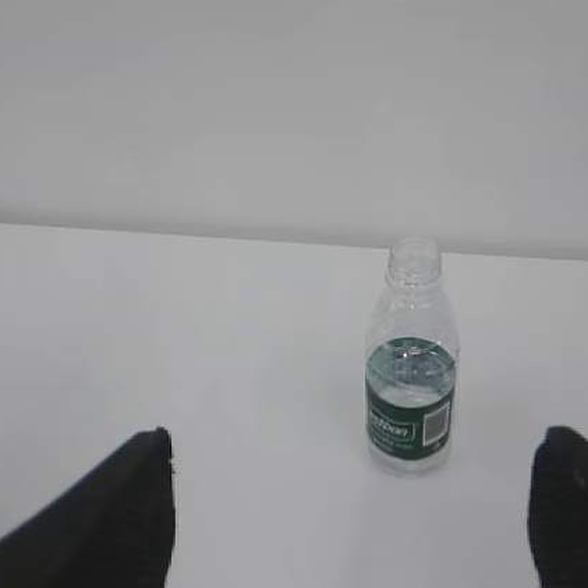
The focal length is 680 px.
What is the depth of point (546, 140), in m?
0.59
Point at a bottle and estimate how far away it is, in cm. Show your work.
Location: (413, 364)
Edges: (365, 355), (459, 355)
Apparent size = 459 − 365 = 94 px
True size ≈ 5.6 cm
Depth = focal length × true size / apparent size = 680 × 5.6 / 94 = 40.5 cm
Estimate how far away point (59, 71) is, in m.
0.61
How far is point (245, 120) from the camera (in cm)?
62.0
